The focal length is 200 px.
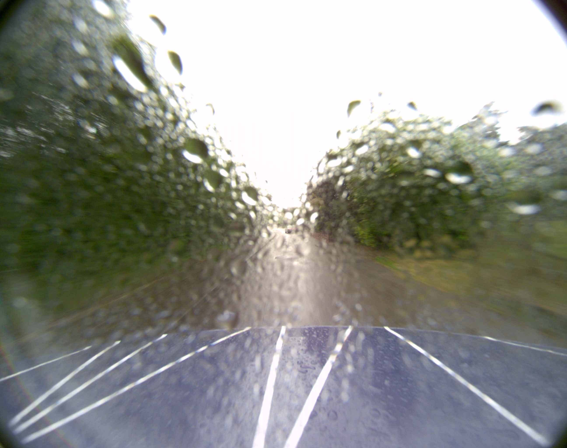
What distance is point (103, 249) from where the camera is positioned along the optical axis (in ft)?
13.1

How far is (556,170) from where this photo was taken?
50.7 ft

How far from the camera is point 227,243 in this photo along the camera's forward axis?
495 inches

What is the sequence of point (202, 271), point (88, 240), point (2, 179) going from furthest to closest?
point (202, 271) > point (88, 240) > point (2, 179)

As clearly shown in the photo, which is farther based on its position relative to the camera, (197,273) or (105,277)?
(197,273)

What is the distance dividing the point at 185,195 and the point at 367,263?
6.77 meters

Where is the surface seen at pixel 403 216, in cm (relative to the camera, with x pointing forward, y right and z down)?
(742, 442, -35)

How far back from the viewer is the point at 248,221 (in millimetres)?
17223

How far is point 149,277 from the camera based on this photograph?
16.7ft

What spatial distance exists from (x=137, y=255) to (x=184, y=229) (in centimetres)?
261

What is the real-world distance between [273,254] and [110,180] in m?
7.94

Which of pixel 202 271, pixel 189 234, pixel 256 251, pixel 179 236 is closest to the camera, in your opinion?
pixel 179 236

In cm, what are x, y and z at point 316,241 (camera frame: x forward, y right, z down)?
(1852, 299, 145)

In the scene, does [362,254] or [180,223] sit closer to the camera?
[180,223]

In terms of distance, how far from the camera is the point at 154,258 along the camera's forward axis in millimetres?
6195

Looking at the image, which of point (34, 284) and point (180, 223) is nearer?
point (34, 284)

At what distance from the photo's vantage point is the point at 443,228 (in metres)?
6.79

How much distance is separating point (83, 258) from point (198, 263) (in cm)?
413

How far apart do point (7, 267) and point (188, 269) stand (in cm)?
435

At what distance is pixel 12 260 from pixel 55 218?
1.31m

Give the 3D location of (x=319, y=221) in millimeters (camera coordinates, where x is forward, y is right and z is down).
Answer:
(17987, 3184, -379)

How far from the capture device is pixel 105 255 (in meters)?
3.98

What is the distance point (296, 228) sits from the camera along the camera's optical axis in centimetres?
3837
